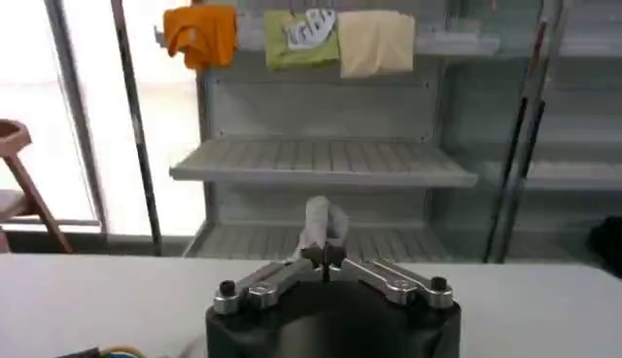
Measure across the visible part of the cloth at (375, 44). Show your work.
True span: about 18.9 cm
Endpoints: (339, 44), (413, 44)
Span in pixels = 413 - 339 = 74 px
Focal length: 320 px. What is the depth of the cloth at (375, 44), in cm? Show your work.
Distance from the camera = focal length * true span / span in pixels = 320 * 18.9 / 74 = 81.7 cm
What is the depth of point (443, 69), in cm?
117.2
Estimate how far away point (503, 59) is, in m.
0.829
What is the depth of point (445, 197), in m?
1.201
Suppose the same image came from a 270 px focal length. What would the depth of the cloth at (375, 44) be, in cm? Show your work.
Distance from the camera = focal length * true span / span in pixels = 270 * 18.9 / 74 = 69.0 cm
